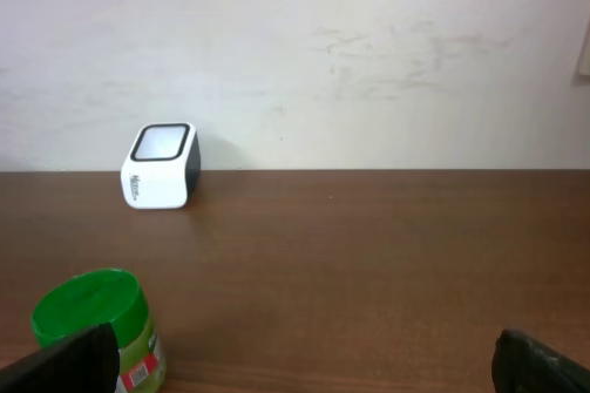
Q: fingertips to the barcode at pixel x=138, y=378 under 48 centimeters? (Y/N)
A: Y
